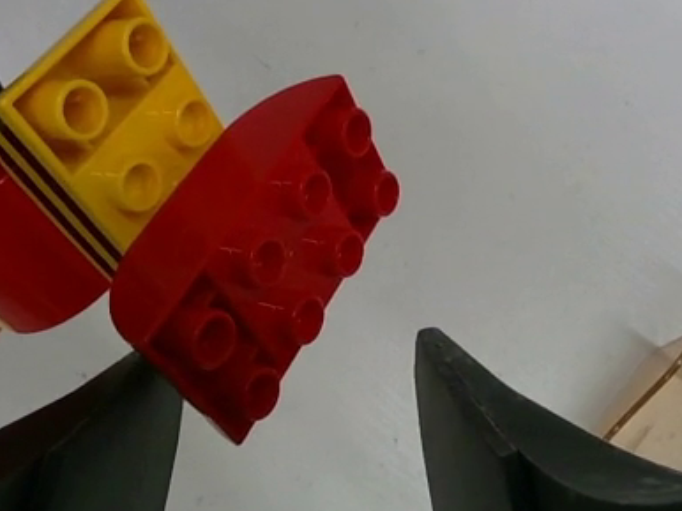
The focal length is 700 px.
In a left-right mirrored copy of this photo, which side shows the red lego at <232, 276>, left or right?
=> right
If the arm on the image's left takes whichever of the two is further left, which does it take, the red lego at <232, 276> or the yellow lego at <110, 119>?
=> the yellow lego
